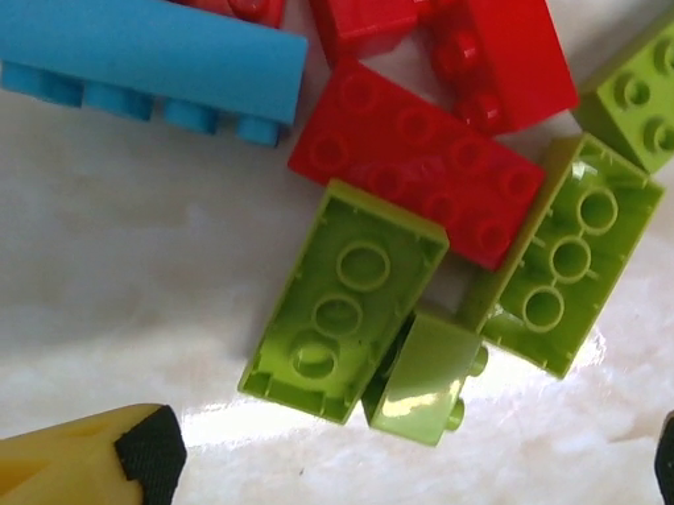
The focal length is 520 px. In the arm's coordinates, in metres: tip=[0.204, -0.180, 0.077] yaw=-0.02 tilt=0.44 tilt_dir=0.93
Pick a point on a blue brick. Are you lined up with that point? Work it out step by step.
Blue brick: pixel (86, 42)
Going straight down, the gripper lands at: (372, 357)
Offset right in the image ≈ -0.061 m
Offset up in the image ≈ 0.074 m
Image right, in the arm's axes = (cos(yaw), sin(yaw)) = (cos(-0.02), sin(-0.02)) = (1.000, -0.020)
Image up, in the arm's axes = (-sin(yaw), cos(yaw)) = (0.020, 1.000)
Move = offset right * image right + offset up * image up = -0.061 * (1.000, -0.020) + 0.074 * (0.020, 1.000) = (-0.060, 0.075) m
Target = tip + move = (0.204, -0.180) + (-0.060, 0.075) = (0.144, -0.105) m
Distance to move = sqrt((-0.060)^2 + 0.075^2) = 0.096 m
Lined up (within 0.02 m)? 0.096 >= 0.02, so no
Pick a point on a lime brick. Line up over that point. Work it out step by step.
Lime brick: pixel (371, 256)
Going straight down, the gripper lands at: (372, 357)
Offset right in the image ≈ -0.002 m
Offset up in the image ≈ 0.028 m
Image right, in the arm's axes = (cos(yaw), sin(yaw)) = (cos(-0.02), sin(-0.02)) = (1.000, -0.020)
Image up, in the arm's axes = (-sin(yaw), cos(yaw)) = (0.020, 1.000)
Move = offset right * image right + offset up * image up = -0.002 * (1.000, -0.020) + 0.028 * (0.020, 1.000) = (-0.001, 0.028) m
Target = tip + move = (0.204, -0.180) + (-0.001, 0.028) = (0.203, -0.152) m
Distance to move = sqrt((-0.001)^2 + 0.028^2) = 0.028 m
Already lined up (within 0.02 m)? 0.028 >= 0.02, so no
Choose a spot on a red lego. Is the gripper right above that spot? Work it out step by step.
Red lego: pixel (373, 137)
Going straight down, the gripper lands at: (372, 357)
Offset right in the image ≈ 0.000 m
Offset up in the image ≈ 0.057 m
Image right, in the arm's axes = (cos(yaw), sin(yaw)) = (cos(-0.02), sin(-0.02)) = (1.000, -0.020)
Image up, in the arm's axes = (-sin(yaw), cos(yaw)) = (0.020, 1.000)
Move = offset right * image right + offset up * image up = 0.000 * (1.000, -0.020) + 0.057 * (0.020, 1.000) = (0.001, 0.057) m
Target = tip + move = (0.204, -0.180) + (0.001, 0.057) = (0.205, -0.123) m
Distance to move = sqrt(0.001^2 + 0.057^2) = 0.057 m
Lined up (within 0.02 m)? 0.057 >= 0.02, so no
